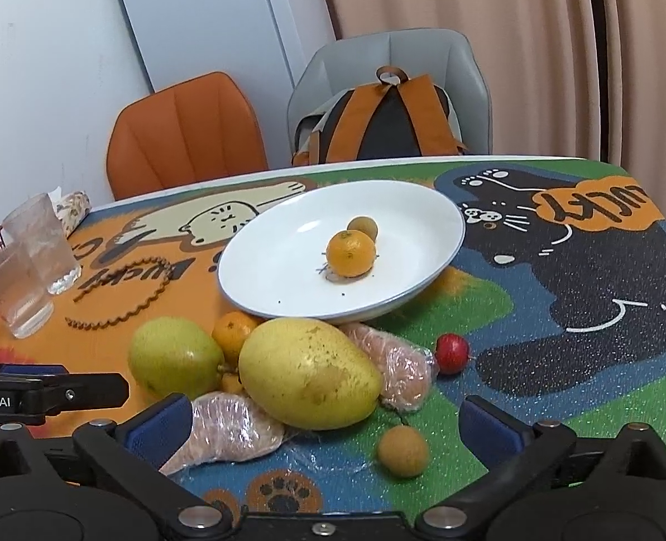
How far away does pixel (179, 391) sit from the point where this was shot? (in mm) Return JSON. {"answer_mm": 245}
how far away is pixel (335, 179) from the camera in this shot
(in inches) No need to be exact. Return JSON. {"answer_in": 22}
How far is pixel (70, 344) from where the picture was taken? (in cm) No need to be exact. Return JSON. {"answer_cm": 37}
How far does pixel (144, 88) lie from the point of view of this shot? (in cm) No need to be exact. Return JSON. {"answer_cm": 122}
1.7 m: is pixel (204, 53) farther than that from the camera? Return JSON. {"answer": false}
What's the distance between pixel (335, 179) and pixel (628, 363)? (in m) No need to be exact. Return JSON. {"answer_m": 0.42}
